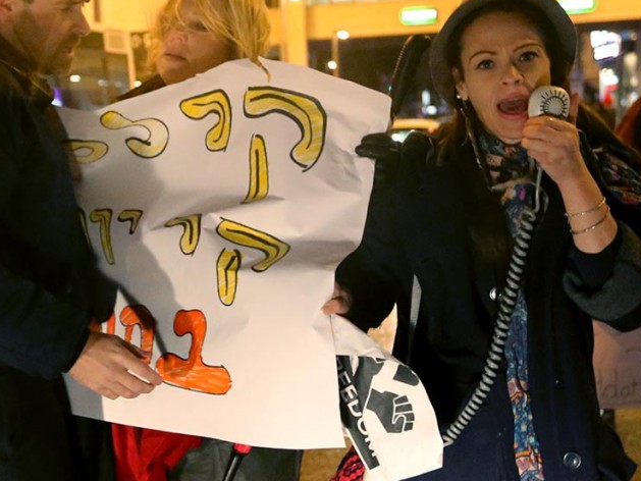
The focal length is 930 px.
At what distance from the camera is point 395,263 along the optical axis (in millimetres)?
2171

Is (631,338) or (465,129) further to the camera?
(631,338)

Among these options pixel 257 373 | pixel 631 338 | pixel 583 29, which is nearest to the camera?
pixel 257 373

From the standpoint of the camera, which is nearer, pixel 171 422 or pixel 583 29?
pixel 171 422

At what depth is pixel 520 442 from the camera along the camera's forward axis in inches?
78.2

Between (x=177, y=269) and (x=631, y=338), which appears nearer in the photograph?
(x=177, y=269)

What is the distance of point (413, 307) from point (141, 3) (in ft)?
97.1

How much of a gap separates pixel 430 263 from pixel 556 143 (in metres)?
0.42

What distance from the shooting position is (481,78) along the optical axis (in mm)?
2124

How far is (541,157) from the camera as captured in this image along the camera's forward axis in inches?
73.1

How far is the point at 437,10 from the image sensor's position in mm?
43863

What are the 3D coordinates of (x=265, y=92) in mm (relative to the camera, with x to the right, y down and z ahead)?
(-123, -334, 2113)

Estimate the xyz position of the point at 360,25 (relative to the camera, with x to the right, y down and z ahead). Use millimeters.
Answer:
(1942, -10412, 45350)

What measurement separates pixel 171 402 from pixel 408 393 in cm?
57

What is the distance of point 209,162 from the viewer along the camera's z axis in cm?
213

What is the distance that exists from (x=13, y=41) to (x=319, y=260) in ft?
3.05

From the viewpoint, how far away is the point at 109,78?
539 inches

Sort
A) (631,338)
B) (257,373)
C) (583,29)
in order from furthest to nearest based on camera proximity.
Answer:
(583,29)
(631,338)
(257,373)

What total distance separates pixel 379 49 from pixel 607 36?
40.6 meters

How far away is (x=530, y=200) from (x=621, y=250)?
8.9 inches

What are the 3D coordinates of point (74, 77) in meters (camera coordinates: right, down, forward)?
(-2.06, -1.36, 7.95)

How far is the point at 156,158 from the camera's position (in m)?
2.17

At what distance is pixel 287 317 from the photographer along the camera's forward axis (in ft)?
6.75
